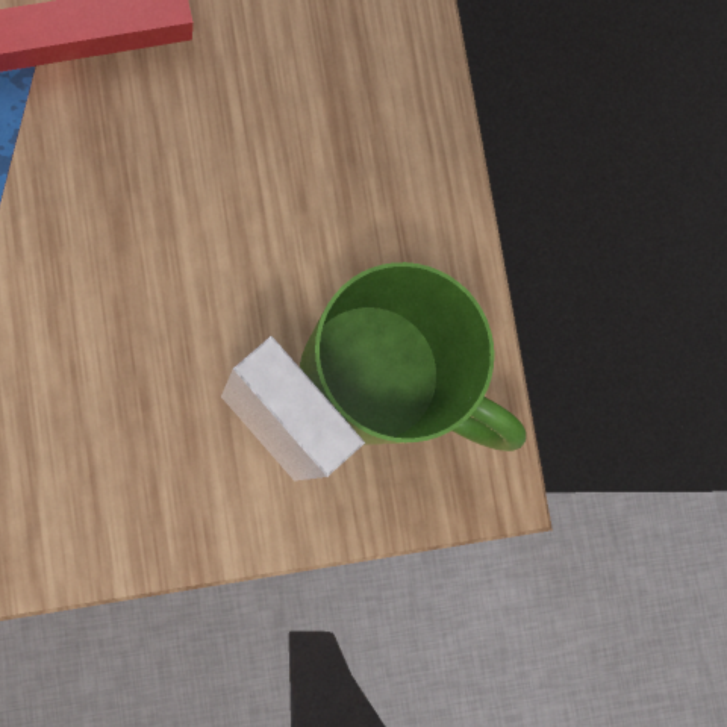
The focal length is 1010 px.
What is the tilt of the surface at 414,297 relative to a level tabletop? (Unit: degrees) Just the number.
88
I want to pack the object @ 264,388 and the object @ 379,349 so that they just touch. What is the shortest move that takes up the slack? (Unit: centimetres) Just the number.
0.5
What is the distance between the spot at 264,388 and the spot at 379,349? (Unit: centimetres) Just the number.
12.1
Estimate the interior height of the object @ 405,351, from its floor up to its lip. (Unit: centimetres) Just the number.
7.4
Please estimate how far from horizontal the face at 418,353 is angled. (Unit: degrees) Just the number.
0
